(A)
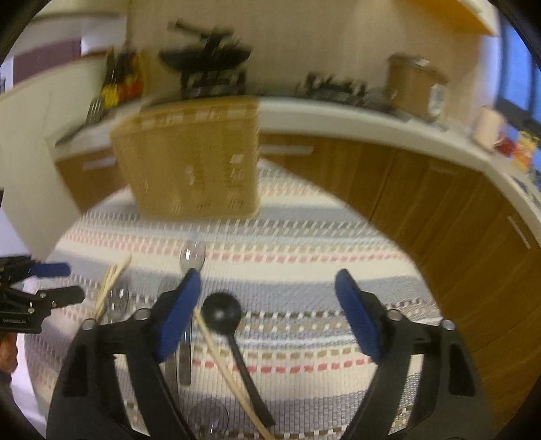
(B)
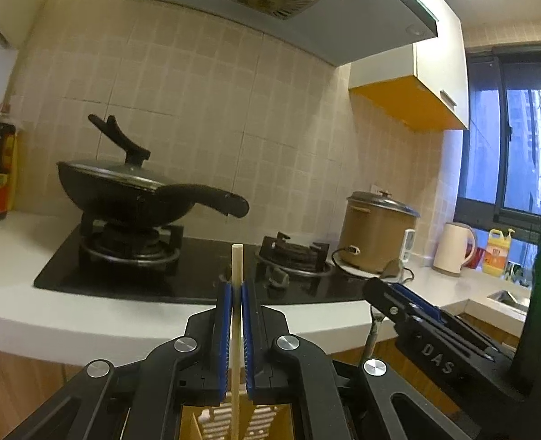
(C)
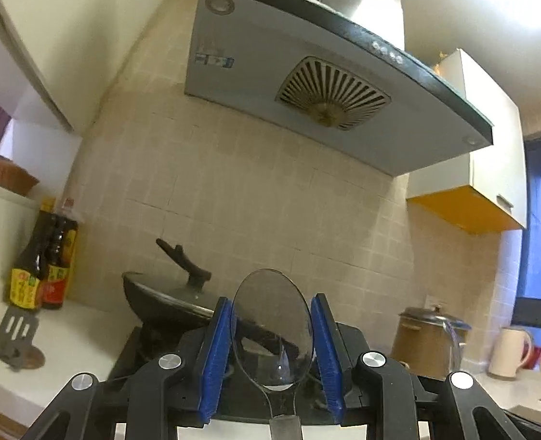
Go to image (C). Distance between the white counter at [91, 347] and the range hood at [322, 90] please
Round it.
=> roughly 0.87m
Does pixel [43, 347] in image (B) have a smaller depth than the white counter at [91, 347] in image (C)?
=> yes
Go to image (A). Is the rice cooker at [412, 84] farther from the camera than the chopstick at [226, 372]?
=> yes
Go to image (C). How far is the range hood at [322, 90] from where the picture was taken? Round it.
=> roughly 0.79m
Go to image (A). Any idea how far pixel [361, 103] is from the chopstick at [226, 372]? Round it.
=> roughly 0.66m
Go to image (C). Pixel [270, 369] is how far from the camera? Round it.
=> roughly 0.11m
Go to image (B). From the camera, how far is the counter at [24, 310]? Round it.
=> roughly 0.21m
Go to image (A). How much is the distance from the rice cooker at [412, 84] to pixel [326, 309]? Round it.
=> roughly 0.80m
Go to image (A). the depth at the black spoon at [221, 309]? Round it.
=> roughly 0.18m
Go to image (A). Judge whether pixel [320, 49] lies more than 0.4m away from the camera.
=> yes
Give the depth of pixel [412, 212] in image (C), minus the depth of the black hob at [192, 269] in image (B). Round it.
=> 0.66m
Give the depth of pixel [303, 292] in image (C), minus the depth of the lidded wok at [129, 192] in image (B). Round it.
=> 0.59m
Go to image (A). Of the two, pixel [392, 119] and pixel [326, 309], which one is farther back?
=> pixel [392, 119]
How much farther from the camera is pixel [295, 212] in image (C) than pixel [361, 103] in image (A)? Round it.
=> 0.51m
